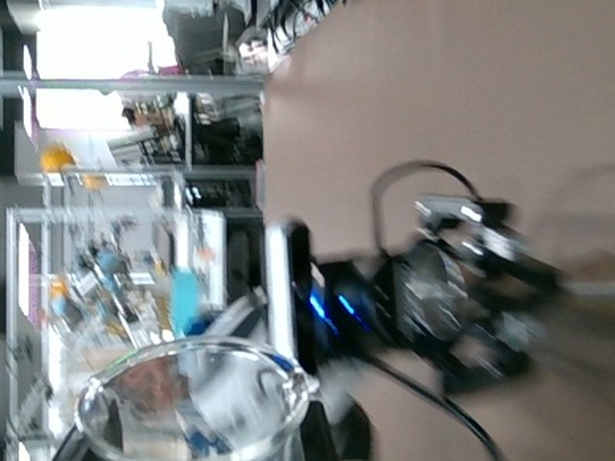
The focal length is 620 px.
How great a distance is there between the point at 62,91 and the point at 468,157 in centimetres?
113.8

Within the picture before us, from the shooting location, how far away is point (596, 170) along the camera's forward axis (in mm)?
462

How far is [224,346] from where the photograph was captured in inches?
6.46

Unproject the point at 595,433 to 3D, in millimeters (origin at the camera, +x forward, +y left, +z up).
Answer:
(471, -207, -146)

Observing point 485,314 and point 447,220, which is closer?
point 485,314

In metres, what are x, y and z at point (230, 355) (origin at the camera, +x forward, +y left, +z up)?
(0.163, 0.021, -0.033)

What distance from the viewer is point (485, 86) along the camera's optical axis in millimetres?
595

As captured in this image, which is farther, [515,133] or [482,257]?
[515,133]

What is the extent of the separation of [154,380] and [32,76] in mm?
1468

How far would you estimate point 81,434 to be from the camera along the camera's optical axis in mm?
134

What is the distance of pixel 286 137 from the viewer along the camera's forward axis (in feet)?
4.436

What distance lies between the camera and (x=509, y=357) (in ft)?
1.205

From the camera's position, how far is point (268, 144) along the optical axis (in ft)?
5.034

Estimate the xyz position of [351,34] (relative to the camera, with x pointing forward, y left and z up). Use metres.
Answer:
(0.950, -0.066, 0.306)

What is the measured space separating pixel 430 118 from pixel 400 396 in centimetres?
35.2

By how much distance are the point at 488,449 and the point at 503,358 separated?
0.262 meters

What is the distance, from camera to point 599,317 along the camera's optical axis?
463 mm

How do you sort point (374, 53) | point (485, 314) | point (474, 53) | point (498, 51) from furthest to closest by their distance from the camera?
point (374, 53)
point (474, 53)
point (498, 51)
point (485, 314)

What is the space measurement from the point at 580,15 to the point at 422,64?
0.263 m

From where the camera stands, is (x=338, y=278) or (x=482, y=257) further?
(x=338, y=278)

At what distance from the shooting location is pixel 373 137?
0.871 metres

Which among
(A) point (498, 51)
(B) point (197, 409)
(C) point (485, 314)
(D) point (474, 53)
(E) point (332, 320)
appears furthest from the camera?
(D) point (474, 53)
